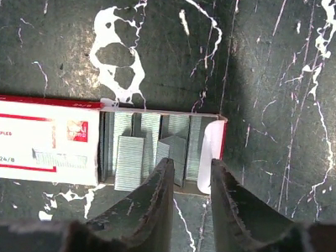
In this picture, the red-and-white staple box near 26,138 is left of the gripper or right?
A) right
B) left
B)
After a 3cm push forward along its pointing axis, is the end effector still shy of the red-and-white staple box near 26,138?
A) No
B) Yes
A)
